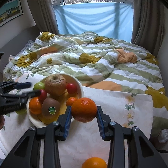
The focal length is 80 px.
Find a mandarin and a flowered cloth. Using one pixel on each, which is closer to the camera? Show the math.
Mandarin: pixel (84, 110), depth ≈ 9.8 cm
Flowered cloth: pixel (115, 103), depth ≈ 23.0 cm
Compare the depths: 9.8 < 23.0
Closer: mandarin
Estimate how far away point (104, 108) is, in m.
0.224
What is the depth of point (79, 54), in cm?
64.1
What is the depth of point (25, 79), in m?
0.350
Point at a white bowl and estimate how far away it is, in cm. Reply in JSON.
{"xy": [80, 85], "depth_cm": 23.8}
